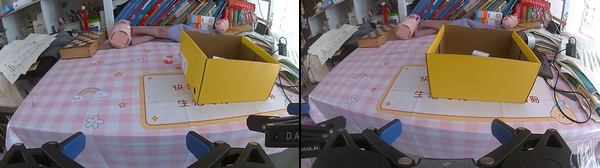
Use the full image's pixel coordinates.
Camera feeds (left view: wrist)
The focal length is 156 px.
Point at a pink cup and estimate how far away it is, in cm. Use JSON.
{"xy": [120, 37], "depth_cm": 60.0}
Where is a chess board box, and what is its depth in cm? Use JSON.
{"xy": [83, 43], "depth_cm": 58.0}
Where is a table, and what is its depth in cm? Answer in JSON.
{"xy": [115, 84], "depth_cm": 42.5}
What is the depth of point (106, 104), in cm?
36.2
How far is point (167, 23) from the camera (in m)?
0.779
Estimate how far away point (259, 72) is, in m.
0.279
